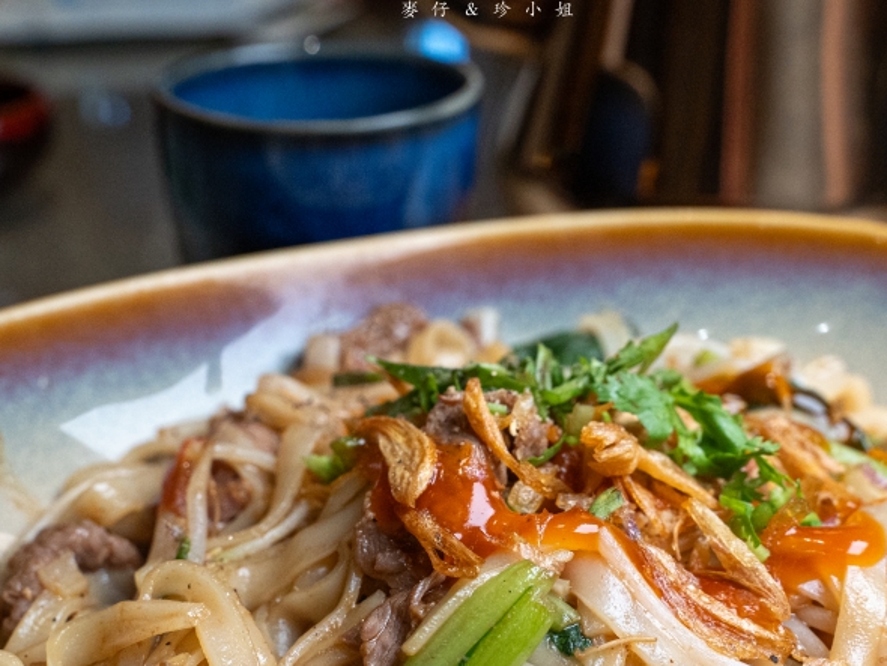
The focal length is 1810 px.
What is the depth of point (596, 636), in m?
0.286
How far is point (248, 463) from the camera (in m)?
0.330
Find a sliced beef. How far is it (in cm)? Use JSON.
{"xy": [50, 550], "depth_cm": 31.8}
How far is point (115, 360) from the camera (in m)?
0.357
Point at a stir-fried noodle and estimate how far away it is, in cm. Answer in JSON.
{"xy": [510, 569], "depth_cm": 28.1}
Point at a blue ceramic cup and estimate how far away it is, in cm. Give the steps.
Pixel: (314, 145)
Opposite edges: (163, 161), (474, 128)
Size in pixels = √((474 - 163)² + (161 - 128)²) = 313 px
Actual size ≈ 7.1 cm
Distance = focal length · actual size / size in pixels = 1810 · 7.1 / 313 = 41.1 cm
